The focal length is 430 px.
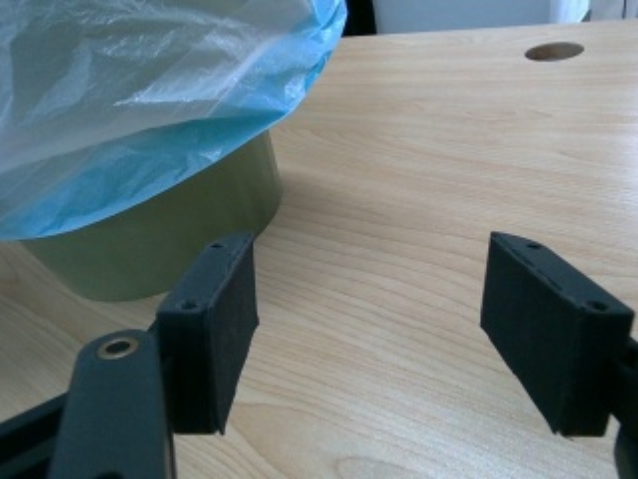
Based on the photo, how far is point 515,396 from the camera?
15.7 centimetres

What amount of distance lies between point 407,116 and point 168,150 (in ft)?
0.780

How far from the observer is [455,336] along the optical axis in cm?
18.4

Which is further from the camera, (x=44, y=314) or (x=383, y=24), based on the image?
(x=383, y=24)

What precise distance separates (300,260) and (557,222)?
0.139m

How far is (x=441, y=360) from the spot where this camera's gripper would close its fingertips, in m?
0.086

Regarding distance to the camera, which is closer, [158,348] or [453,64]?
[158,348]

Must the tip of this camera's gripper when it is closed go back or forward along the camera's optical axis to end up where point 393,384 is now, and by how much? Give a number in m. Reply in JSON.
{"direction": "forward", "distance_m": 0.062}

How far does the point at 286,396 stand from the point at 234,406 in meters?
0.023

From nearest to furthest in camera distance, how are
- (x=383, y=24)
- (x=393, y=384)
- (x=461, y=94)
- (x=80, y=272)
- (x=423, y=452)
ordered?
(x=423, y=452), (x=393, y=384), (x=80, y=272), (x=461, y=94), (x=383, y=24)

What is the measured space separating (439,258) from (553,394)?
149 millimetres

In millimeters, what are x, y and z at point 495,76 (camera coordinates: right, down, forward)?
(159, -146, 383)

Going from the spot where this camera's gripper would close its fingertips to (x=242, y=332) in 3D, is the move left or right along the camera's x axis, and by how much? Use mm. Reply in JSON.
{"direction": "left", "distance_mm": 29}

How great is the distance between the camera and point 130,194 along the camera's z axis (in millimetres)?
175

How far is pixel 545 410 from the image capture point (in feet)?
0.257

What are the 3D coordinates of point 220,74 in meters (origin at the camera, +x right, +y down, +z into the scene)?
(-0.041, -0.069, 0.183)

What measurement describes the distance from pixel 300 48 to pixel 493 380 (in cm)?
16.7

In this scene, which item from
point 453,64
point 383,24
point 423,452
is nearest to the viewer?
point 423,452

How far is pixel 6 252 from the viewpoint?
1.125 feet

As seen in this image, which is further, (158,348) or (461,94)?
(461,94)

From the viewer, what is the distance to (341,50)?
1.831 ft

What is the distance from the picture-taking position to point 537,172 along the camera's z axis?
259 mm

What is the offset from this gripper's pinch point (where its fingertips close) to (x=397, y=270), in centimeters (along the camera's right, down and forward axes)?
(2.9, 0.8, 11.2)

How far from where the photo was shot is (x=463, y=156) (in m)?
0.292

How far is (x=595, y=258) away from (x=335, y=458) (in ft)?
0.484

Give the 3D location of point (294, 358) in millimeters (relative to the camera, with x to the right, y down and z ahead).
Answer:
(-11, 54, 196)

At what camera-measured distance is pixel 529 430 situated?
14.7 centimetres
